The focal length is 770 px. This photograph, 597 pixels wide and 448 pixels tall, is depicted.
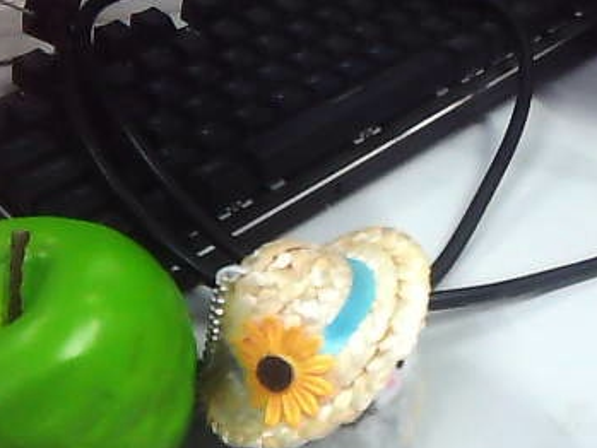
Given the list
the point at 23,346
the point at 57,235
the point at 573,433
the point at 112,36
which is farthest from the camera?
the point at 112,36

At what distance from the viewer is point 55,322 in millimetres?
187

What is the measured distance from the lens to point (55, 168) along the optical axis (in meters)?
0.299

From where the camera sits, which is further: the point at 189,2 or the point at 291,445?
the point at 189,2

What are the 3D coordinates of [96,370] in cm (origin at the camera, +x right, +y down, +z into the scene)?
(-4.6, 3.4, 18.5)

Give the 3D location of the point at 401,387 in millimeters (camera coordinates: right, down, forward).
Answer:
(28, 45, 208)

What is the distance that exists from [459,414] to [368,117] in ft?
0.463

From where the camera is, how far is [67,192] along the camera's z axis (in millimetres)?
291

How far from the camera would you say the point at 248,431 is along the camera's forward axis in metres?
0.200

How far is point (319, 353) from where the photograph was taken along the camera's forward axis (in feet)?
0.633

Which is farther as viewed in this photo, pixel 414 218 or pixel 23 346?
pixel 414 218

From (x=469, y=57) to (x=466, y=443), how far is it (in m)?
0.195

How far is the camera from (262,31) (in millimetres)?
375

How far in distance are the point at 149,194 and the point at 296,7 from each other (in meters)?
0.144

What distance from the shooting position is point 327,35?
0.373 meters

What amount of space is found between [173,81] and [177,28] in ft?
0.155

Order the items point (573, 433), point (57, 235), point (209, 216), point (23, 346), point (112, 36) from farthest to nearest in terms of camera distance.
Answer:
point (112, 36) > point (209, 216) > point (573, 433) > point (57, 235) > point (23, 346)

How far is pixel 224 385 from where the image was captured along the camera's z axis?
208 mm

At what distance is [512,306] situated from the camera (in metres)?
0.280

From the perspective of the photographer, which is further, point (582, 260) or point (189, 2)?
point (189, 2)

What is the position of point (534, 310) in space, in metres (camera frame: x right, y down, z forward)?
(0.087, 0.032, 0.278)

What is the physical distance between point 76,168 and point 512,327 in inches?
6.62

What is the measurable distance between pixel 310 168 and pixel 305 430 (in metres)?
0.147
